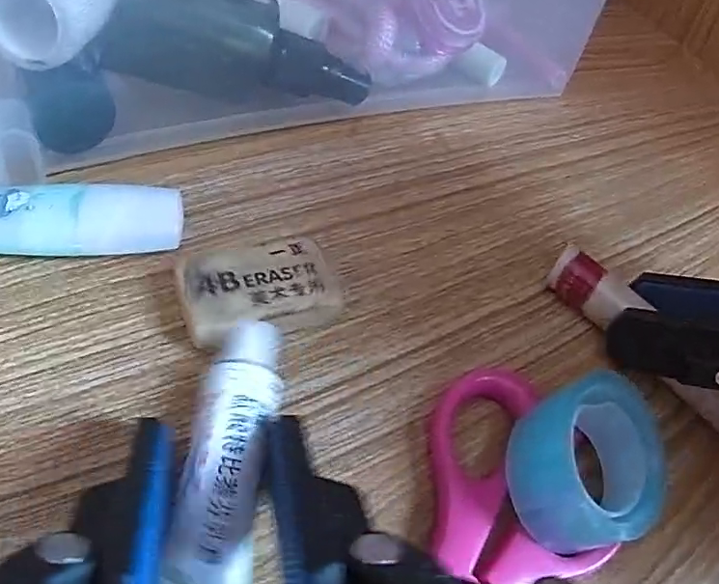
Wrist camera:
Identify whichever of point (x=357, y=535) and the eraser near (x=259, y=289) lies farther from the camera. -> The eraser near (x=259, y=289).
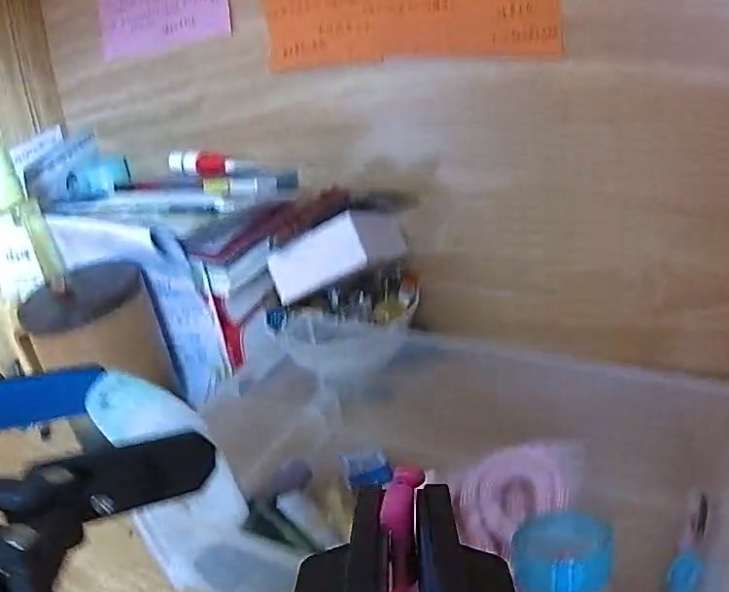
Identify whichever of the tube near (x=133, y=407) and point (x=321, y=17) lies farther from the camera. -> Point (x=321, y=17).
